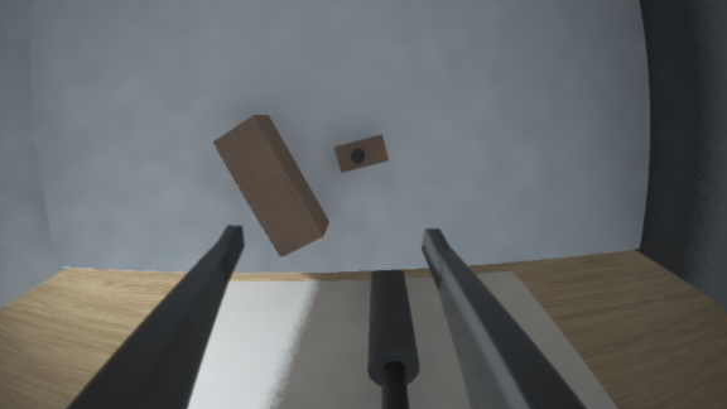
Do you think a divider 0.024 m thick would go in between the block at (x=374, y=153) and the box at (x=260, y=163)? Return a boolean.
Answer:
true
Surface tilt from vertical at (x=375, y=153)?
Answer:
roughly 90°
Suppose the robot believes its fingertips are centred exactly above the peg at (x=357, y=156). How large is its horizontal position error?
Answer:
roughly 0.009 m
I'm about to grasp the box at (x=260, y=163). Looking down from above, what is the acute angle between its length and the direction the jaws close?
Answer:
roughly 60°
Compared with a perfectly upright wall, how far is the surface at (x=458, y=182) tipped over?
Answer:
roughly 90°
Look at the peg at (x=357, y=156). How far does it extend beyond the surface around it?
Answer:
roughly 0.027 m
